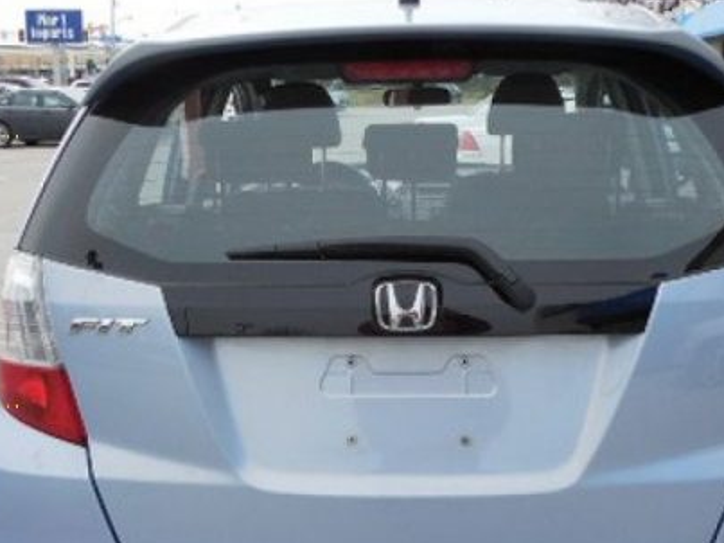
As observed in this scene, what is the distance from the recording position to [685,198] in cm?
227

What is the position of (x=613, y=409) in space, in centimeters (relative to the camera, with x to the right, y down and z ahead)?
(47, 26, 211)

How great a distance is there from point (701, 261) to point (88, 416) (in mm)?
1234

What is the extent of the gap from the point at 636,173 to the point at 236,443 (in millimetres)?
978

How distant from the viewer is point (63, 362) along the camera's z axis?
2.21 metres

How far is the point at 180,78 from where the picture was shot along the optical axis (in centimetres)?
236

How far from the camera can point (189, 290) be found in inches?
84.5

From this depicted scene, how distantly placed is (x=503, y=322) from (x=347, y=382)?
1.04ft

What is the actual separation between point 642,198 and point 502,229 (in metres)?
0.31

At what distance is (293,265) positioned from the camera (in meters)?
2.16

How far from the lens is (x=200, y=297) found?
2139 mm

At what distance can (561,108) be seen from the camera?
239 cm

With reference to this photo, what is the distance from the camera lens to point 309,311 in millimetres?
2115

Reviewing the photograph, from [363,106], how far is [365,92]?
1.2 inches

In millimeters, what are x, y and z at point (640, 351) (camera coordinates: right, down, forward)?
(523, 151, 2101)

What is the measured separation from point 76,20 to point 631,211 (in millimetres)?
53465

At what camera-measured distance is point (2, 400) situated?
2330 millimetres

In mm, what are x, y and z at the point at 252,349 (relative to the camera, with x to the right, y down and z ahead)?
(-211, 151, 2147)
